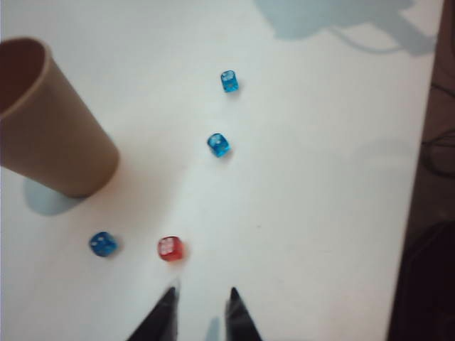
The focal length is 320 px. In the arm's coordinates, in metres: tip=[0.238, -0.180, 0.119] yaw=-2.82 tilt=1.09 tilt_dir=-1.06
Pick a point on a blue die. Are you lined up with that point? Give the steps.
Blue die: at (104, 244)
Going straight down, the gripper lands at: (269, 331)
Error right in the image ≈ -0.100 m
Error up in the image ≈ 0.048 m
Image right, in the arm's axes = (cos(yaw), sin(yaw)) = (cos(-2.82), sin(-2.82)) = (-0.949, -0.316)
Image up, in the arm's axes = (-sin(yaw), cos(yaw)) = (0.316, -0.949)
Move = error right · image right + error up · image up = -0.100 · (-0.949, -0.316) + 0.048 · (0.316, -0.949) = (0.110, -0.014) m
Goal = tip + move = (0.238, -0.180) + (0.110, -0.014) = (0.348, -0.194) m
Distance to move = √(0.110² + (-0.014)²) = 0.111 m
Lined up (within 0.02 m)? 0.111 ≥ 0.02, so no
